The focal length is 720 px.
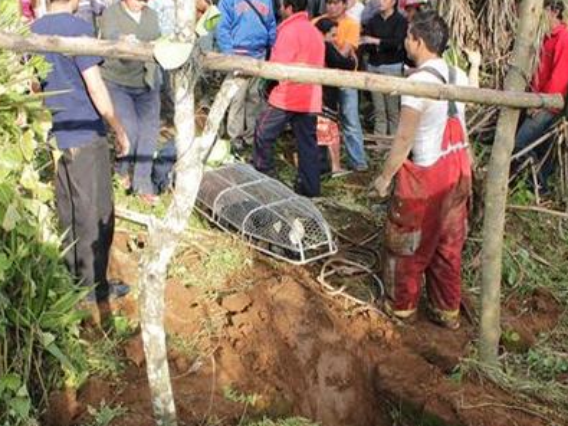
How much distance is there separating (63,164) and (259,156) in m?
2.46

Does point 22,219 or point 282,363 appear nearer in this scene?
point 22,219

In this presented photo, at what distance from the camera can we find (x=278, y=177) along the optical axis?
6.58 metres

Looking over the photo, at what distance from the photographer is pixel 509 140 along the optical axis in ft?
12.2

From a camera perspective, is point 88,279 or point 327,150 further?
point 327,150

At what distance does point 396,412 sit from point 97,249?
194 cm

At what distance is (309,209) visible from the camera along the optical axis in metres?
5.19

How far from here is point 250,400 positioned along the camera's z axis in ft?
12.2

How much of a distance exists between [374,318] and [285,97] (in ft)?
6.92

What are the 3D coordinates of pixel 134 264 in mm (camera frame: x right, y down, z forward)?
(-981, 336, 4734)

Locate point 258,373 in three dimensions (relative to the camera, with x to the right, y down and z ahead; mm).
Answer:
(-145, 903, 4038)

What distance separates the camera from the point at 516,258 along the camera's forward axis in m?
5.43

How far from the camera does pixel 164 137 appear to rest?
7.07 m

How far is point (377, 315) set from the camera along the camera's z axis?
4.65 meters

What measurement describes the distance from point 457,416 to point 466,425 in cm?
8

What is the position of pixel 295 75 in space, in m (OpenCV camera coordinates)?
(0.04, -0.53, 2.80)

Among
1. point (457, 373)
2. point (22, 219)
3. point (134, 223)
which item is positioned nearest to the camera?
point (22, 219)

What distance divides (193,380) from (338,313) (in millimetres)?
1215

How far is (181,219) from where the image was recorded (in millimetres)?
2581

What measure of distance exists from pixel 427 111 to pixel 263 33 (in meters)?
2.89

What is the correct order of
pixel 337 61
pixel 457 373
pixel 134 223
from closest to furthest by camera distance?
pixel 457 373
pixel 134 223
pixel 337 61

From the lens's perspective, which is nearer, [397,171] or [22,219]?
[22,219]

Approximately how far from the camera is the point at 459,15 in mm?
6913
